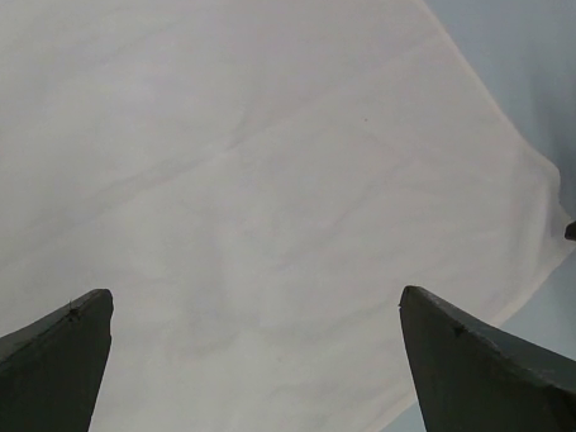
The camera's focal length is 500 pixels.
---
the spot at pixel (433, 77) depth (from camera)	47.1 centimetres
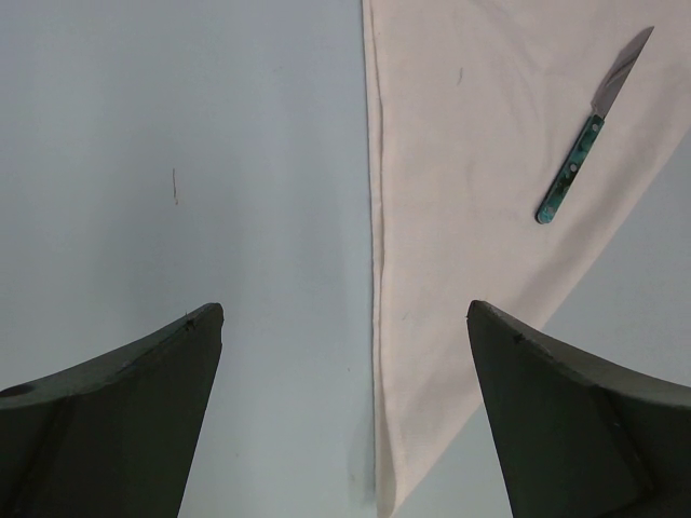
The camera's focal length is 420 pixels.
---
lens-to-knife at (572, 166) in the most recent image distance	36.3 centimetres
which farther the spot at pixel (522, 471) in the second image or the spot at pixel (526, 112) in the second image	the spot at pixel (526, 112) in the second image
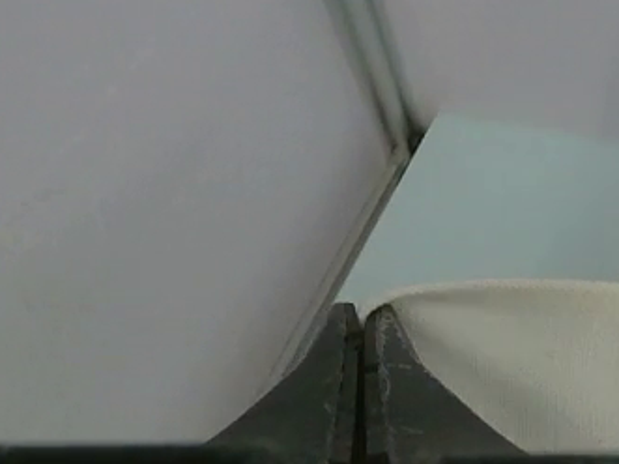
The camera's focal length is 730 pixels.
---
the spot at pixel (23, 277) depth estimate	39.5 centimetres
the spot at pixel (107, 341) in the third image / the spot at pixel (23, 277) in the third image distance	7.6 centimetres
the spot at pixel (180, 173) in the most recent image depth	47.3 centimetres
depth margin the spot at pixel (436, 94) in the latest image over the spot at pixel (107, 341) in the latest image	16.8 centimetres
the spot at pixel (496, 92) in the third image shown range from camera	58.0 centimetres
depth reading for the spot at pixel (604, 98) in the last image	52.4 centimetres
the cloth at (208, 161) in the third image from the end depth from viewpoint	38.3 centimetres
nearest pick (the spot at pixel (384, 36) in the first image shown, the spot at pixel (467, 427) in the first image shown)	the spot at pixel (467, 427) in the first image shown
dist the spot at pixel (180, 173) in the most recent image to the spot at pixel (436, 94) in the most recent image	25.4 centimetres
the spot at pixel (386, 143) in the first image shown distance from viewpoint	43.8 centimetres
